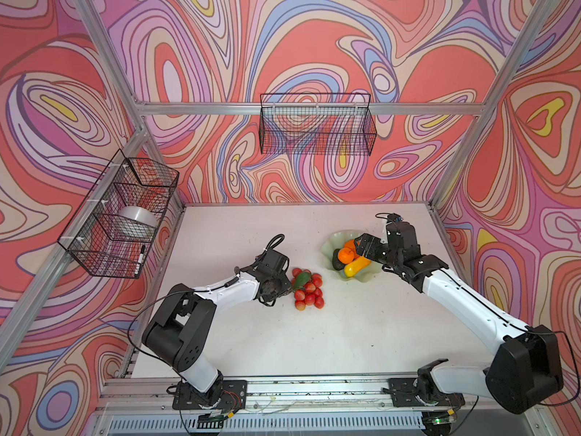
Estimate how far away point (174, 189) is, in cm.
91.8
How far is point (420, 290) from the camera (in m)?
0.595
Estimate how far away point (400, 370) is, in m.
0.792
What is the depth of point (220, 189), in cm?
121.6
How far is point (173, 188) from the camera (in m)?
0.916
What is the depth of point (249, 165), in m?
1.120
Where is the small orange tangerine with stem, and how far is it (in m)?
(345, 256), 0.962 m
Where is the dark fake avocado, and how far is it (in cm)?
(337, 265), 97.7 cm
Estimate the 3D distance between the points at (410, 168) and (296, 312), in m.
0.778
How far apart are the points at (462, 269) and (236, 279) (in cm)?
93.3
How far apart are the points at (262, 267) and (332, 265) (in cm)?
35.1
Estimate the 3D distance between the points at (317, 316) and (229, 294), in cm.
43.7
